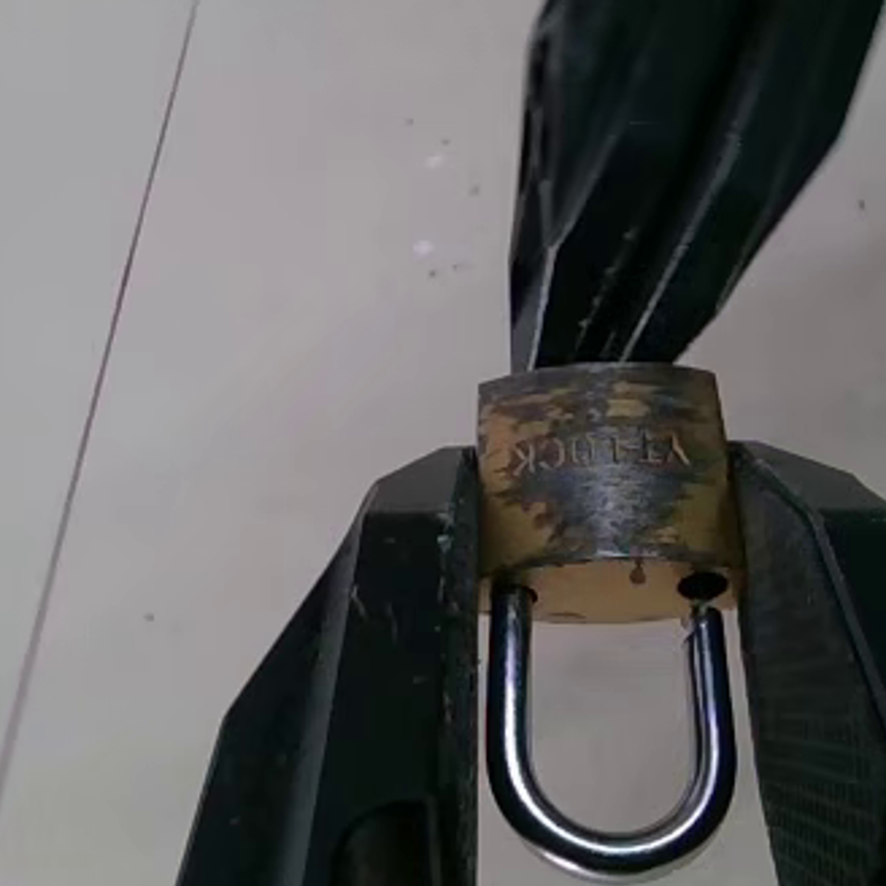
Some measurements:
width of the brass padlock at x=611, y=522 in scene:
0.9 in
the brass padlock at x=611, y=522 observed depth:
3.6 in
